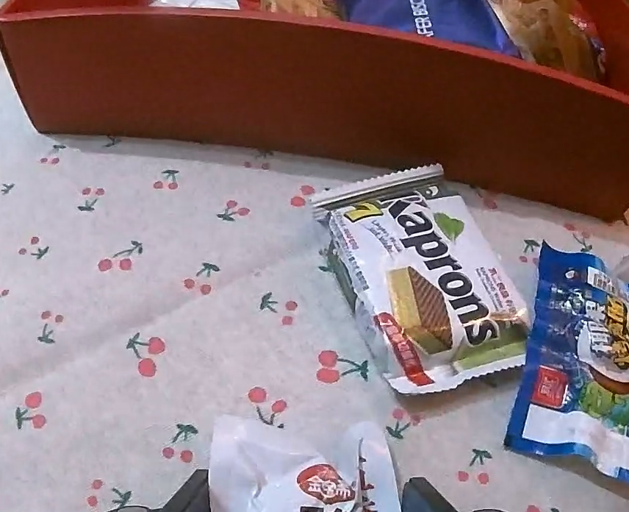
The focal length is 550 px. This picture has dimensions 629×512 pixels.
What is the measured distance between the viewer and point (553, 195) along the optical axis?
0.23 m

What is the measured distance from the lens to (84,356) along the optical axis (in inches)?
6.94

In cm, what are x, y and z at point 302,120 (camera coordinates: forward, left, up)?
(22.1, 0.5, 5.6)

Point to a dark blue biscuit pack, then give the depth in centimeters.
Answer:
(419, 6), 23.1 centimeters

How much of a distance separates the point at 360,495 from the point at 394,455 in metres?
0.03

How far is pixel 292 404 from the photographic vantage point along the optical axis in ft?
0.57

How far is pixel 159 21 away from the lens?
0.608 ft

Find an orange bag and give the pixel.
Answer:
(544, 6)

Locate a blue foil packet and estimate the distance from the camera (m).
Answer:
(596, 367), 0.173 m

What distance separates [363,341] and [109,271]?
0.10 metres

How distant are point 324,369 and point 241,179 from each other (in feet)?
0.30

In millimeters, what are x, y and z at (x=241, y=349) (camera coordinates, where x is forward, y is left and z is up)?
(183, 25, -31)

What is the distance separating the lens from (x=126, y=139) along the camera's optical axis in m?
0.24

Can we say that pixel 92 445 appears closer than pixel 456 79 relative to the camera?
Yes

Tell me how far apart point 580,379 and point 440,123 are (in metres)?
0.11

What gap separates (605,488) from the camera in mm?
163

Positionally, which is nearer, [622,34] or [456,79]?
[456,79]

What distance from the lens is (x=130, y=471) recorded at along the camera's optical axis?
0.15 m

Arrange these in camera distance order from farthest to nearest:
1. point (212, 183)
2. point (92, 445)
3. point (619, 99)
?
1. point (212, 183)
2. point (619, 99)
3. point (92, 445)

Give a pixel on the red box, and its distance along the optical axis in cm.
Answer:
(317, 80), 20.2 cm

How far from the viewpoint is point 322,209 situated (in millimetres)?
207
